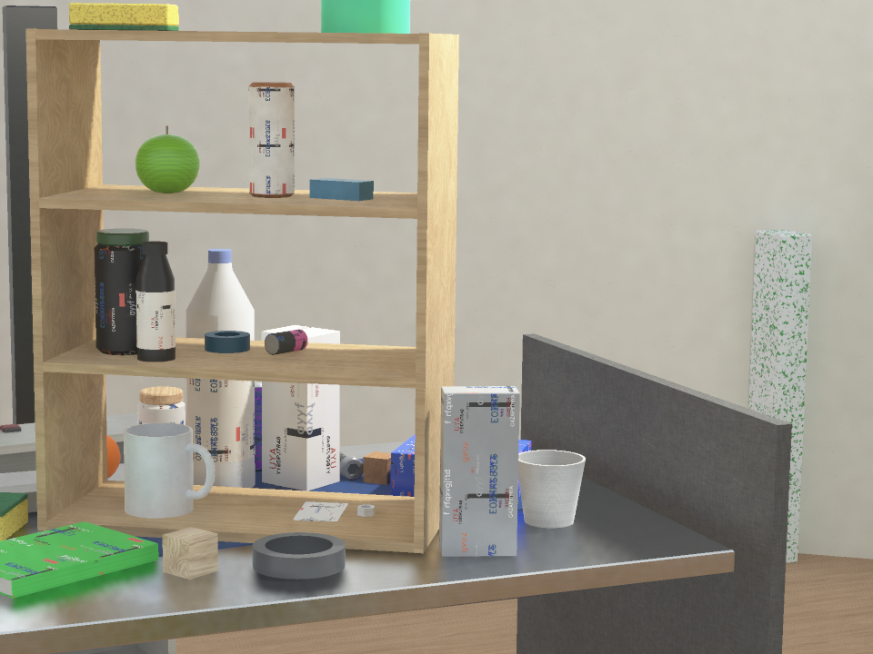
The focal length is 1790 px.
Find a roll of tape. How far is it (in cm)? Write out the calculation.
Location: (226, 341)
Edge pixels: (205, 341), (249, 341)
Span in the image = 249 - 205 = 44 px
True span: about 5.4 cm
Distance from the camera = focal length * true span / span in the image = 1790 * 5.4 / 44 = 219.7 cm
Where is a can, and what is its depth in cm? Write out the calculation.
Location: (271, 139)
Edge pixels: (271, 82), (271, 197)
Span in the image = 197 - 82 = 115 px
True span: about 13.4 cm
Distance from the camera = focal length * true span / span in the image = 1790 * 13.4 / 115 = 208.6 cm
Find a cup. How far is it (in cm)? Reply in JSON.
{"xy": [549, 486], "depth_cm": 215.4}
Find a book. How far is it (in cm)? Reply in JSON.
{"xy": [67, 557], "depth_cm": 195.7}
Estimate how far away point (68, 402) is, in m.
2.18
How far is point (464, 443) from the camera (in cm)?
202.3
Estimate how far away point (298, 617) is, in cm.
188.5
